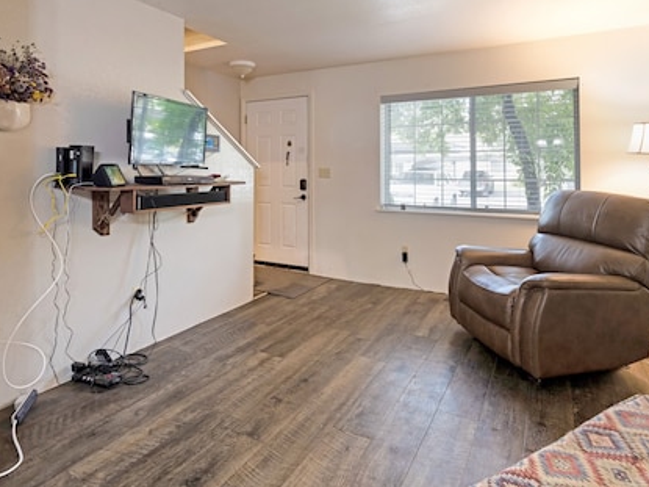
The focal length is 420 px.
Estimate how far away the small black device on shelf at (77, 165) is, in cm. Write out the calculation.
Edges: (75, 144), (75, 184)
Actual size ≈ 21.0 cm
Size in the image = 184 - 144 = 40 px
Depth = focal length × actual size / size in the image = 420 × 21.0 / 40 = 220.5 cm
